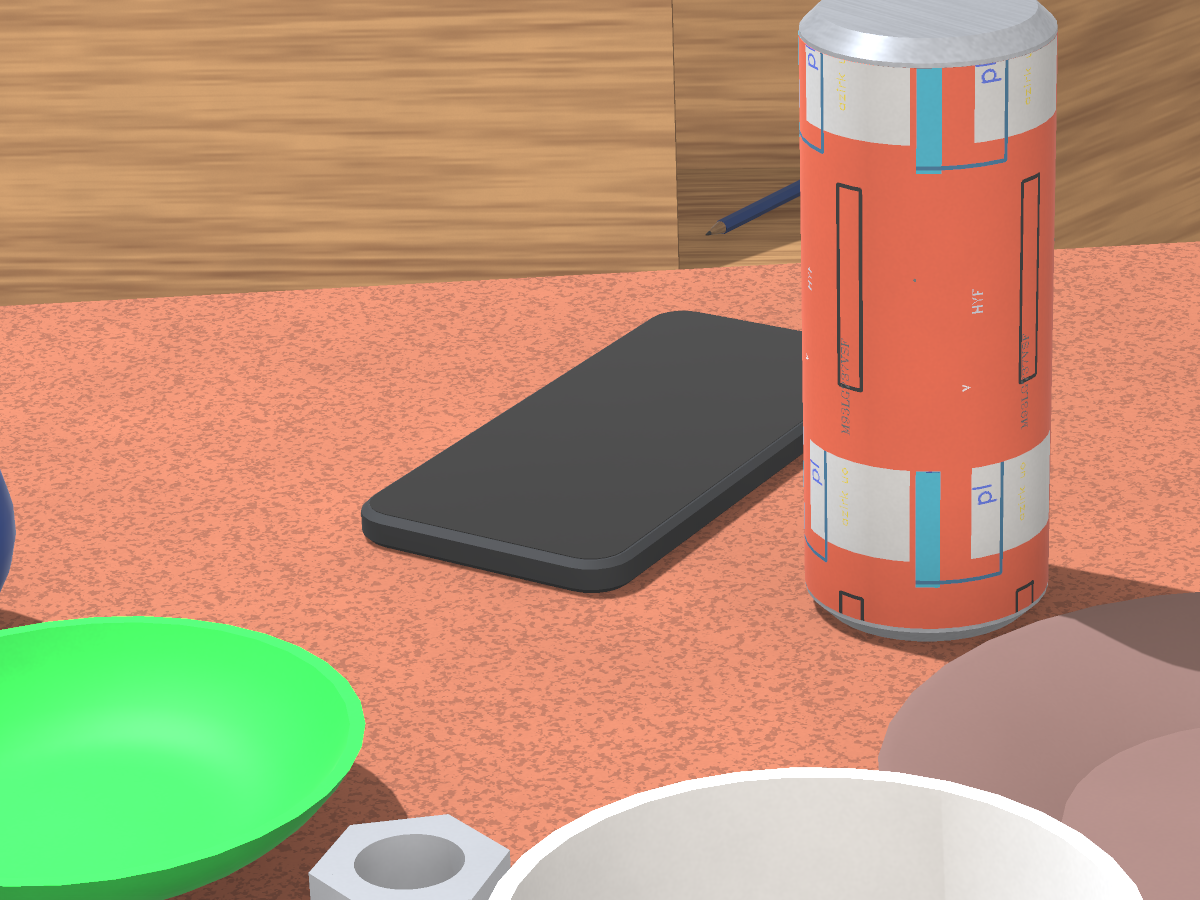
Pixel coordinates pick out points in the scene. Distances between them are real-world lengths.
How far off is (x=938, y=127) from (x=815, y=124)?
0.028m

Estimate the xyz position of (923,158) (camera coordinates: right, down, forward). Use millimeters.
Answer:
(65, -59, 725)

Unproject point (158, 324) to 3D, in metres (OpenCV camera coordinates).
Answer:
(-0.118, -0.033, 0.961)

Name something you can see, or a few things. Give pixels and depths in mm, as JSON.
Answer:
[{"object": "can", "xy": [927, 310], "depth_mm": 738}]

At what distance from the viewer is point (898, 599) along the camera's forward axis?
76.5 cm

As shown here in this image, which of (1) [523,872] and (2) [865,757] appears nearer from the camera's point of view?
(1) [523,872]

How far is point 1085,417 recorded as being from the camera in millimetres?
882

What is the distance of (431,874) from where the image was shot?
0.670 metres

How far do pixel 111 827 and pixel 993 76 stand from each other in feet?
0.751

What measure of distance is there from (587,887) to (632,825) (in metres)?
0.012

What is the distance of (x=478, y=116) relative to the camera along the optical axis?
2.050 m

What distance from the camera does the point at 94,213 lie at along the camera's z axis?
2.086 m

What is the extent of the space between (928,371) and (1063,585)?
78 mm

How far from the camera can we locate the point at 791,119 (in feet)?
7.378

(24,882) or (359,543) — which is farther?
(359,543)

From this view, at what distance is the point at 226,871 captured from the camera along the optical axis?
664 millimetres

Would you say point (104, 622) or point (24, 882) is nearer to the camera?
point (24, 882)

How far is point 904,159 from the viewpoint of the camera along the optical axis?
2.381 ft
